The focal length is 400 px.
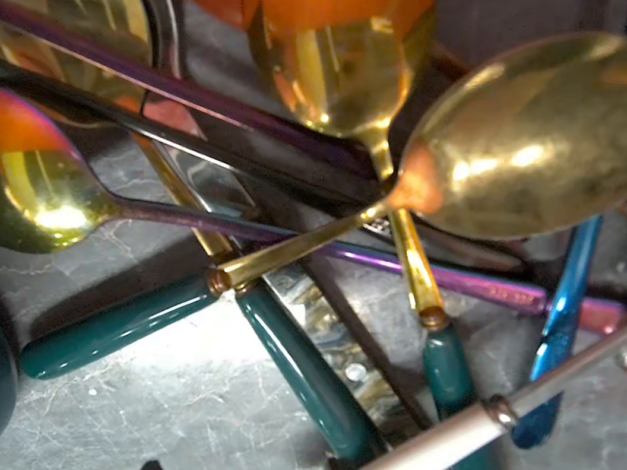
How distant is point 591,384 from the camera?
14.3 centimetres

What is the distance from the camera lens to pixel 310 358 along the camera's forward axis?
0.395 ft

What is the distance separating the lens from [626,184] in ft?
0.321

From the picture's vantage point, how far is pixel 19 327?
5.19 inches

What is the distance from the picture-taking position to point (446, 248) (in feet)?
0.412

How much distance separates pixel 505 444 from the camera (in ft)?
0.498

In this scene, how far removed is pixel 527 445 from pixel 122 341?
0.138 meters

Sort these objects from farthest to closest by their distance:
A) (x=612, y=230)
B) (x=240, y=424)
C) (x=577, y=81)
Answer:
(x=240, y=424) → (x=612, y=230) → (x=577, y=81)

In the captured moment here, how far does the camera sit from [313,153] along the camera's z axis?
4.32 inches

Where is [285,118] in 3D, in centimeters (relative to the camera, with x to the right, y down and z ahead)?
(-0.8, -3.0, 11.2)

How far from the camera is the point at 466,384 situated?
0.128 metres

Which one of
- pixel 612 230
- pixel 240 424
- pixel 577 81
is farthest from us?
pixel 240 424

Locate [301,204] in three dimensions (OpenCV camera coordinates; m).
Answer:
(-0.004, -0.008, 0.115)

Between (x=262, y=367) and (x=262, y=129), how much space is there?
77 millimetres

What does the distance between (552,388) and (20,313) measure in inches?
6.80

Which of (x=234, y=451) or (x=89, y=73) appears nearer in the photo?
(x=89, y=73)

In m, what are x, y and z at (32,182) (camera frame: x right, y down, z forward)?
(-0.068, -0.012, 0.087)

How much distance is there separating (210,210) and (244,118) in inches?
1.10

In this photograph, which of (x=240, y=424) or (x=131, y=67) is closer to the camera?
(x=131, y=67)

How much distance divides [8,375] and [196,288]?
83 mm

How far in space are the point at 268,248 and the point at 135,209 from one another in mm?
36

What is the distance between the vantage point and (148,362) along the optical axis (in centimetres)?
13.7

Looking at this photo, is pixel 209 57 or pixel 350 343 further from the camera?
pixel 350 343
